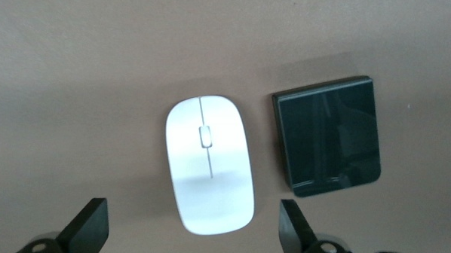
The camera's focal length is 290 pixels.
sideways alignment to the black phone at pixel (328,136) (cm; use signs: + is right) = 9.7
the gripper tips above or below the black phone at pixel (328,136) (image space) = below
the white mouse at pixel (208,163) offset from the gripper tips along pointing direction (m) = 0.043
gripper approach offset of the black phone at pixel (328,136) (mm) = 57
